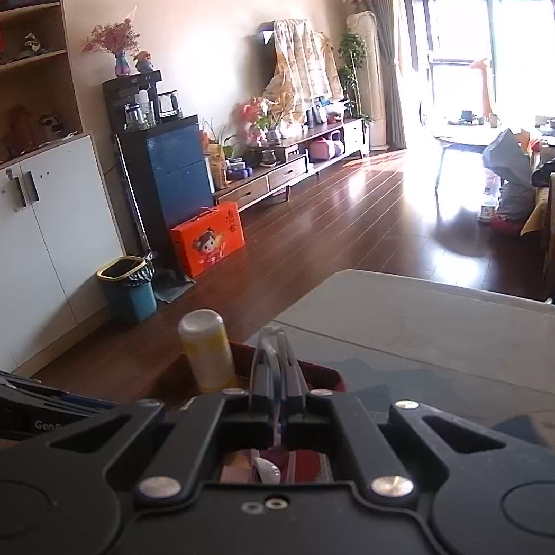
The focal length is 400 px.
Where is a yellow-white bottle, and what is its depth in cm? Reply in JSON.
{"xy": [201, 328], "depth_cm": 37.7}
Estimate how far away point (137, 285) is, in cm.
190.6
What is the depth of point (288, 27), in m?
3.15
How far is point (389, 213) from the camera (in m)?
2.90
